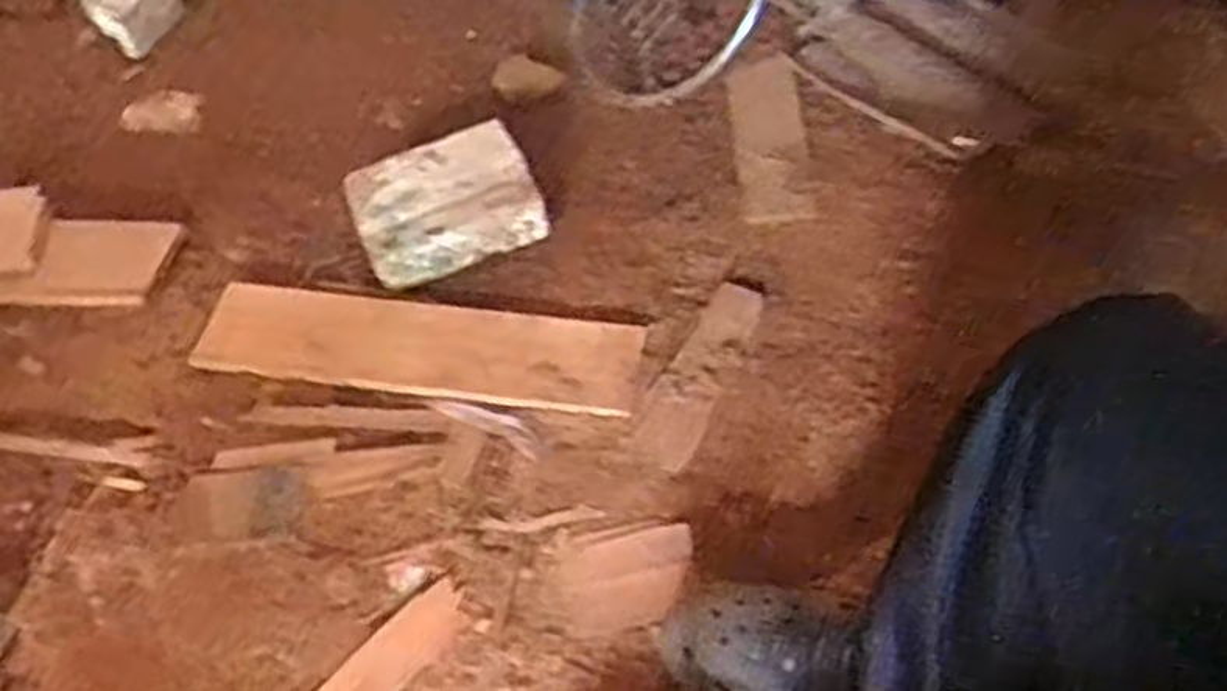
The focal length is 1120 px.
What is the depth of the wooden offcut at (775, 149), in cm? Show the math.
Opposite edges: (760, 59), (779, 223)
Real span ≈ 17.8 cm
Apparent span = √((779 − 760)² + (223 − 59)²) = 165 px
Distance from the camera = focal length × real span ÷ apparent span = 1120 × 17.8 ÷ 165 = 120.8 cm
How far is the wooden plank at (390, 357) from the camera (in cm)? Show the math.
Opposite edges: (205, 325), (635, 374)
Real span ≈ 40.1 cm
Apparent span = √((635 − 205)² + (374 − 325)²) = 433 px
Distance from the camera = focal length × real span ÷ apparent span = 1120 × 40.1 ÷ 433 = 103.7 cm
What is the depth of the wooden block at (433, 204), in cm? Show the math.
Opposite edges: (360, 242), (533, 176)
Real span ≈ 18.3 cm
Apparent span = √((533 − 360)² + (242 − 176)²) = 185 px
Distance from the camera = focal length × real span ÷ apparent span = 1120 × 18.3 ÷ 185 = 110.8 cm
